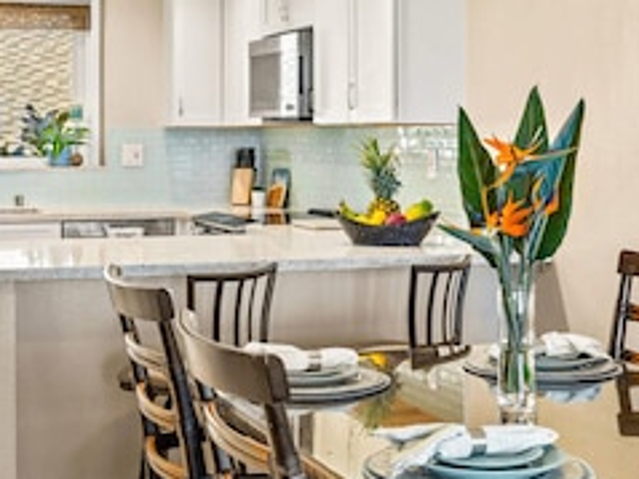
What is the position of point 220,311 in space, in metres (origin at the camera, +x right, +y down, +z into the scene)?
(-0.31, 0.23, 3.90)

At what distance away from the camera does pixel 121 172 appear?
7.23 m

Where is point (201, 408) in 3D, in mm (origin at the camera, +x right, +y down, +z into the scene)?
(-205, 290, 2156)

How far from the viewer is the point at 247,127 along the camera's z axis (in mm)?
6986

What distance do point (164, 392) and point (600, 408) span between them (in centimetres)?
104

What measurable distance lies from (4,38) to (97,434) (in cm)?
382

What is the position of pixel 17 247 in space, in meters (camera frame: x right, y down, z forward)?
(-1.06, 0.03, 4.31)

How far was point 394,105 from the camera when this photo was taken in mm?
4880

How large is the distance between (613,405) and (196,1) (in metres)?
4.78

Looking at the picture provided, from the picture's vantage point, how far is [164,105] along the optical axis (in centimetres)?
716

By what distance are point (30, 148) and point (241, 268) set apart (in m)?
3.64

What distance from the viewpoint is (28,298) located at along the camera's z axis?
385cm

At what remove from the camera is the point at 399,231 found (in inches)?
170

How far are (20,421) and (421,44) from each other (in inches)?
84.1

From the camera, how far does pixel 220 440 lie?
6.54 feet

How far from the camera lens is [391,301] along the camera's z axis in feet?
14.4

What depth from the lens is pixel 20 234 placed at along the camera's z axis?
249 inches

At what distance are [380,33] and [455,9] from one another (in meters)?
0.31
